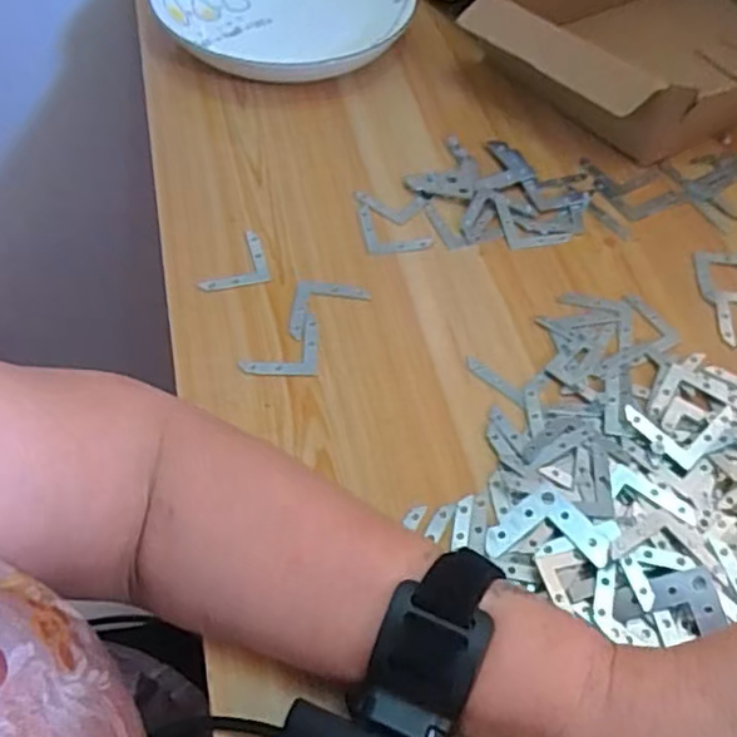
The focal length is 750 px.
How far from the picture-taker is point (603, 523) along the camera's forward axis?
349 millimetres

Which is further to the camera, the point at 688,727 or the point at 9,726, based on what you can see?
the point at 688,727

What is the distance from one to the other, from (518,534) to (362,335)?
142 mm

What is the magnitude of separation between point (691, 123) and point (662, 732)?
1.406 feet

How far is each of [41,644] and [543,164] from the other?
470mm

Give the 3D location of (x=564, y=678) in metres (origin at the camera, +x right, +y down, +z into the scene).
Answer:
(0.064, 0.101, 0.243)

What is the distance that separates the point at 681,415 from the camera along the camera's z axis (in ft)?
1.28

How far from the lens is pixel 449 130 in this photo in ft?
1.80

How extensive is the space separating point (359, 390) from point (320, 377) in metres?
0.02

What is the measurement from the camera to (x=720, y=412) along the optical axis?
388 millimetres

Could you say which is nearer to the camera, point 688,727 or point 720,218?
point 688,727

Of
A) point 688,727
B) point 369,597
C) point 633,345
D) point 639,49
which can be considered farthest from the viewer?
point 639,49

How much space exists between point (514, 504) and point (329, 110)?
33.1cm

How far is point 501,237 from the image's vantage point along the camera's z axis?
0.48 meters

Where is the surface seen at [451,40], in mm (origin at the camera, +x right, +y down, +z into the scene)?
(63, -247, 563)

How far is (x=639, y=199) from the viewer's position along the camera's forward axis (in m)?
0.52

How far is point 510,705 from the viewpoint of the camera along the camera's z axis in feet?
0.81

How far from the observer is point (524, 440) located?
1.262 feet

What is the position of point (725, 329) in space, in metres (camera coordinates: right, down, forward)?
(0.212, -0.023, 0.444)

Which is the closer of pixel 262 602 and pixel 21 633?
pixel 21 633

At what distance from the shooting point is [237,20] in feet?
2.17

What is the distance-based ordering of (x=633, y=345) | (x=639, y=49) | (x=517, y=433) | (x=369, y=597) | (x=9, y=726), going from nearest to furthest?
1. (x=9, y=726)
2. (x=369, y=597)
3. (x=517, y=433)
4. (x=633, y=345)
5. (x=639, y=49)

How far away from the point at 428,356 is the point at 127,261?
0.595 feet
